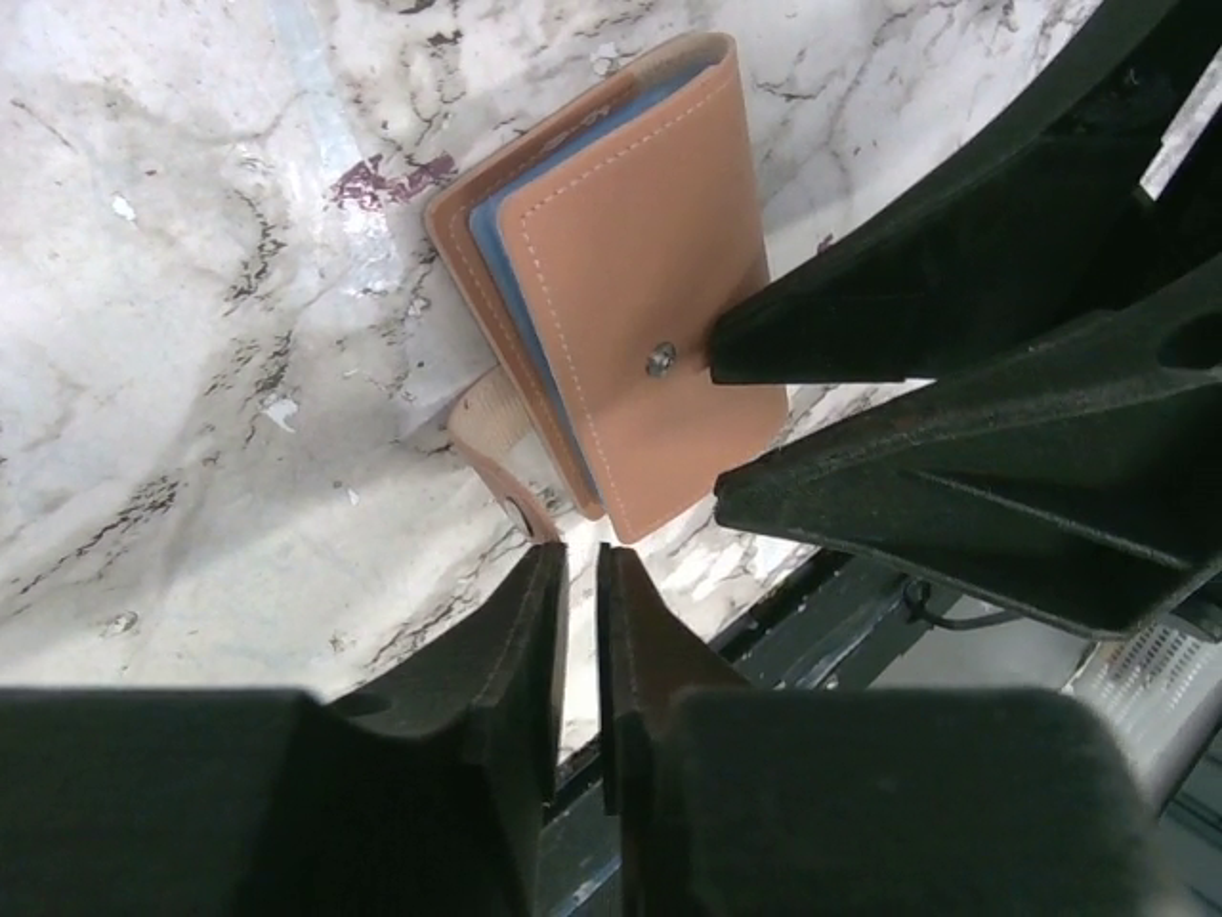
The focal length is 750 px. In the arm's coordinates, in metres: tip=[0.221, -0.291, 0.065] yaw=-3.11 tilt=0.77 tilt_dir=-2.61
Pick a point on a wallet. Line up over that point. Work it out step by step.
Wallet: at (600, 239)
Going straight down, the gripper lands at: (460, 468)
Offset right in the image ≈ 0.024 m
Offset up in the image ≈ 0.055 m
Image right, in the arm's axes = (cos(yaw), sin(yaw)) = (cos(-3.11), sin(-3.11)) = (-1.000, -0.032)
Image up, in the arm's axes = (-sin(yaw), cos(yaw)) = (0.032, -1.000)
Move = offset right × image right + offset up × image up = 0.024 × (-1.000, -0.032) + 0.055 × (0.032, -1.000) = (-0.022, -0.056) m
New position = tip + move = (0.221, -0.291) + (-0.022, -0.056) = (0.199, -0.347) m
Distance to move = √((-0.022)² + (-0.056)²) = 0.060 m
Lined up to begin with (within 0.02 m)? 0.060 ≥ 0.02, so no
